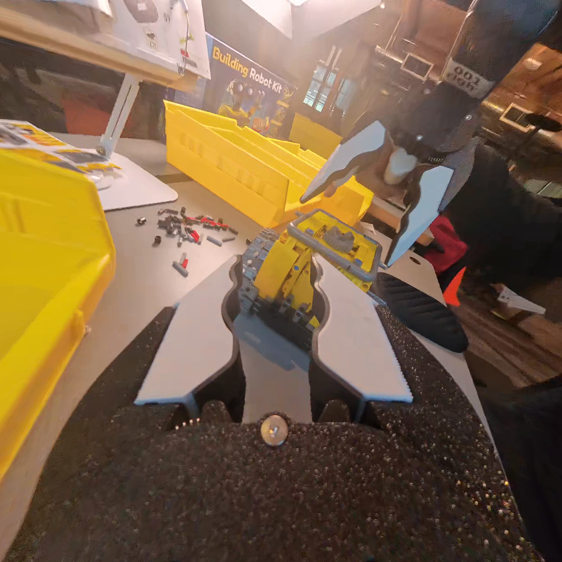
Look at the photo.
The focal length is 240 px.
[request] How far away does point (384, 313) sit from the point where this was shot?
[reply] 9.1 centimetres.
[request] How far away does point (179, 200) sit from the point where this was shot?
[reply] 39.1 centimetres.
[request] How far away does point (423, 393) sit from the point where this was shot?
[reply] 6.4 centimetres.
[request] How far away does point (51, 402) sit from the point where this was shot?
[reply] 14.3 centimetres.
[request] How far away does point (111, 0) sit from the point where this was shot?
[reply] 22.7 centimetres.
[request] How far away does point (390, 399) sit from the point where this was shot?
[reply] 6.2 centimetres.
